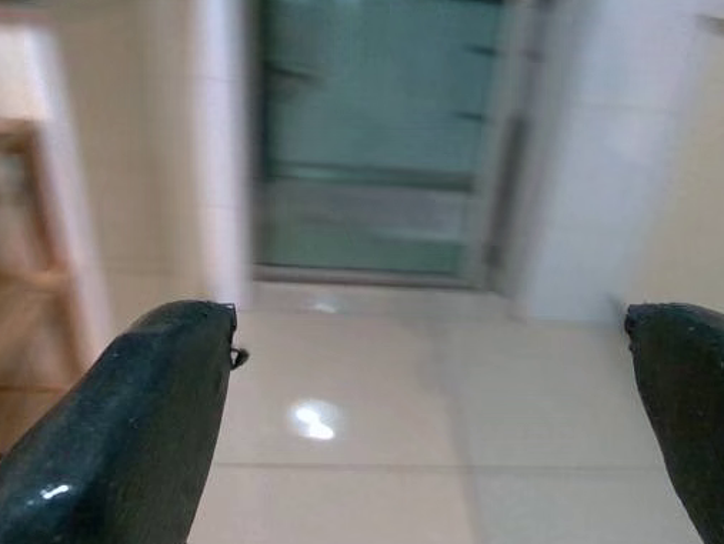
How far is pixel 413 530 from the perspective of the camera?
89.1 centimetres

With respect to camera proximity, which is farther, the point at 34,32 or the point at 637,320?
the point at 34,32

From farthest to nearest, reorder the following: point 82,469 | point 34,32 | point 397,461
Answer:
1. point 397,461
2. point 34,32
3. point 82,469

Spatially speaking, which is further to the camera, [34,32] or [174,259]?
[174,259]

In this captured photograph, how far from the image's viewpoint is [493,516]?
3.026 ft

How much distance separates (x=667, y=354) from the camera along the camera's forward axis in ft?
0.28

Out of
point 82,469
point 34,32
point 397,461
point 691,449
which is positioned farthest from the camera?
point 397,461

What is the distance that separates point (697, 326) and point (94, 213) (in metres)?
0.76

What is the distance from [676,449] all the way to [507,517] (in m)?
0.93

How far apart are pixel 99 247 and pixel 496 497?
28.00 inches

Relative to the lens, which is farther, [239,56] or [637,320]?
[239,56]

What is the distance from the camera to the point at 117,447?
62mm

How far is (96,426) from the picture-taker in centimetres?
6.3

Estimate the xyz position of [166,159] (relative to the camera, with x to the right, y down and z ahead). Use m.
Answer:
(-0.322, -0.186, 0.967)

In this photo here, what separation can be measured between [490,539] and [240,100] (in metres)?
0.89

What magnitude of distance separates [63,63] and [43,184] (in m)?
0.13

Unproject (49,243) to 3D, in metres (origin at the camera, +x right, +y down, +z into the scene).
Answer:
(-0.365, -0.034, 0.694)

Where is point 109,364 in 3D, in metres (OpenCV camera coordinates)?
(-0.031, 0.011, 0.072)

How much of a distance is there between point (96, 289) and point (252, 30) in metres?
0.66

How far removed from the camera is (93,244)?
0.73 metres

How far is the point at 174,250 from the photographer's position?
103.1 centimetres

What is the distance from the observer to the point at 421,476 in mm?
969

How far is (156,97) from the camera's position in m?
0.91
